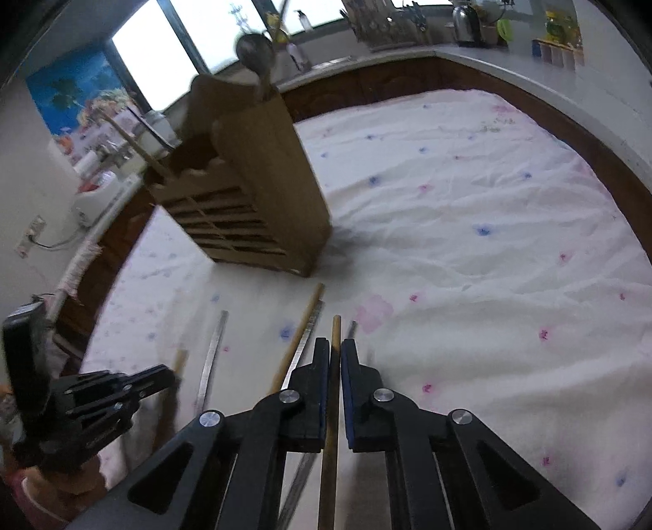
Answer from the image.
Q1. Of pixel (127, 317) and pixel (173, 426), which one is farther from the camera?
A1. Pixel (127, 317).

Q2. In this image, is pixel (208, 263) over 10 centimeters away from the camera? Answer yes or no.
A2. Yes.

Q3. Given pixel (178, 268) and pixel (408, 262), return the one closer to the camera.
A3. Pixel (408, 262).

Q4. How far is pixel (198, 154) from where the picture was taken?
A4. 16.9 centimeters.

